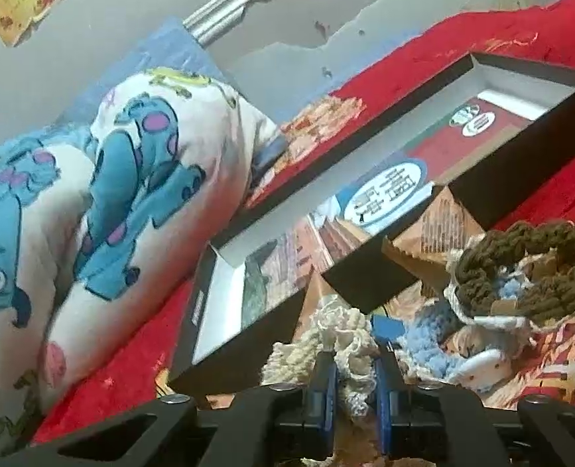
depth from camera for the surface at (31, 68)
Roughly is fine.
Around 125 cm
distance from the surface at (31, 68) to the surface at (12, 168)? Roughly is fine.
Around 80 cm
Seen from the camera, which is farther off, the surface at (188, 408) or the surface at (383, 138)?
The surface at (383, 138)
